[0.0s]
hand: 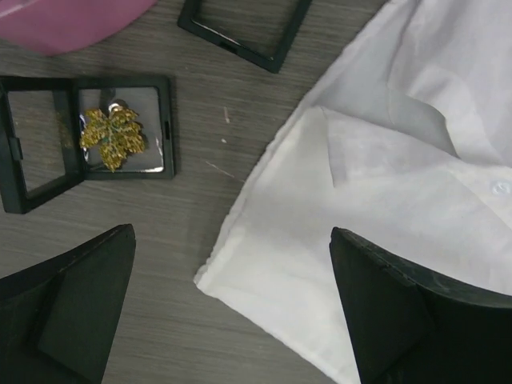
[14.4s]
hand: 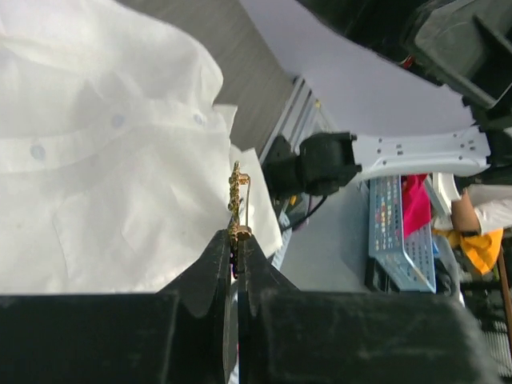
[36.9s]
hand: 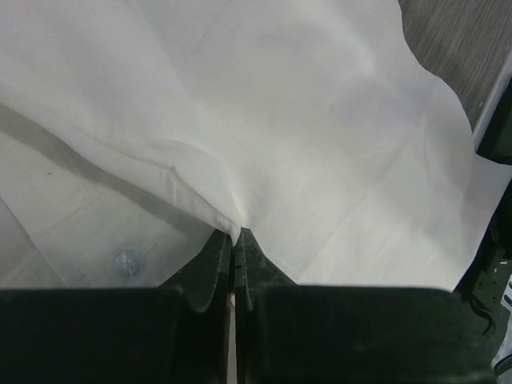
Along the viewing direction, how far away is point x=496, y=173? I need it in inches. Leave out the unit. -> 9.0
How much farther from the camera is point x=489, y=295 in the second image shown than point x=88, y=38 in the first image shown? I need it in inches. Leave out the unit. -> 120.8
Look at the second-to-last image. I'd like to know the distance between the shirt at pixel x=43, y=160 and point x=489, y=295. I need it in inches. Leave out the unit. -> 154.2
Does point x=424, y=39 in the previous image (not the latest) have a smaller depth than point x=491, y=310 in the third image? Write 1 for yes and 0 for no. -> 1
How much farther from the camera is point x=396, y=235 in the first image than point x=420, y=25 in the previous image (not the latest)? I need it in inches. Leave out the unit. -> 4.7
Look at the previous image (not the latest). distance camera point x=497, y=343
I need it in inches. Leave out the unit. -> 129.5
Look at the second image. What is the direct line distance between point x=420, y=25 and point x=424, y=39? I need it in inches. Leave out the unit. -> 0.3
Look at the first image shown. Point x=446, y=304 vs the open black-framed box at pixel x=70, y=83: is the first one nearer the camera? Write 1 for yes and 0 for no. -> 1
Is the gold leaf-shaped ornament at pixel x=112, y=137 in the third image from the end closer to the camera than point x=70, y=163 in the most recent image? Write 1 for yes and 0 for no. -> 0
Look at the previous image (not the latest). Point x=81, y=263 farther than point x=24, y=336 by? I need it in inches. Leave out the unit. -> 10.2
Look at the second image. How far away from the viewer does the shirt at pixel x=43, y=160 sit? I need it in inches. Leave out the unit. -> 11.7
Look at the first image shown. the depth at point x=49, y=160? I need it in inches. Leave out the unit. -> 9.7
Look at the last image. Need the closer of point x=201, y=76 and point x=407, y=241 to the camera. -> point x=201, y=76
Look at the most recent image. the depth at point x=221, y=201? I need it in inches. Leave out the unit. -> 5.7
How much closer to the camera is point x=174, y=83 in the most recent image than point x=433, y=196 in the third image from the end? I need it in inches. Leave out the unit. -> 4.2
